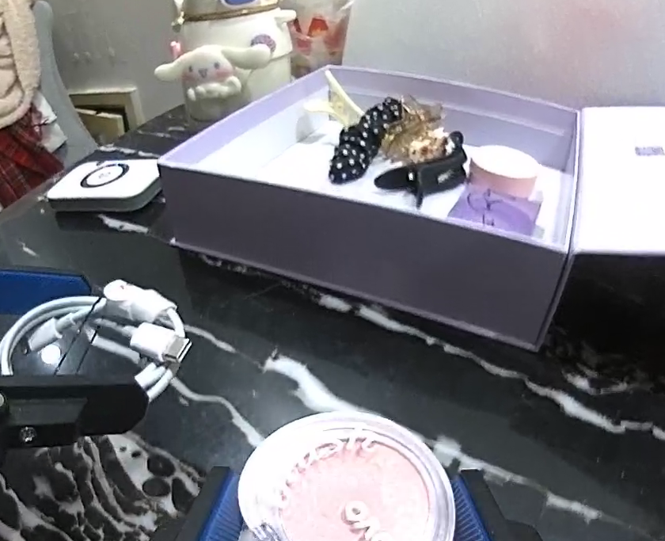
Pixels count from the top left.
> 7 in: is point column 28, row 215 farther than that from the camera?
Yes.
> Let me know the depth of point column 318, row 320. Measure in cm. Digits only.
23.9
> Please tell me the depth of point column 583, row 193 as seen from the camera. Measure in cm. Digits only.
21.6
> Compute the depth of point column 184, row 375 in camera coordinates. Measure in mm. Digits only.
213
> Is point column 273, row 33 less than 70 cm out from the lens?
Yes.
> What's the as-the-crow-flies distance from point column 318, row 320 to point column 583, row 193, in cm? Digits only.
14.7
